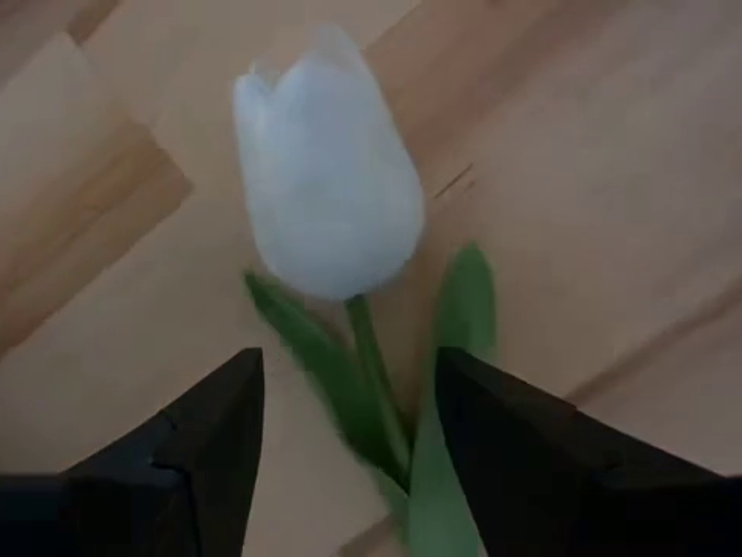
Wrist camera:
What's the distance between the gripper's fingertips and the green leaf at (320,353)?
My estimate: 1.4 cm.
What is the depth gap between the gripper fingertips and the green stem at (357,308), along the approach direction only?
Roughly 1.5 cm ahead of the tips.
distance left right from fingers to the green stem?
0.2 cm to the right or so.
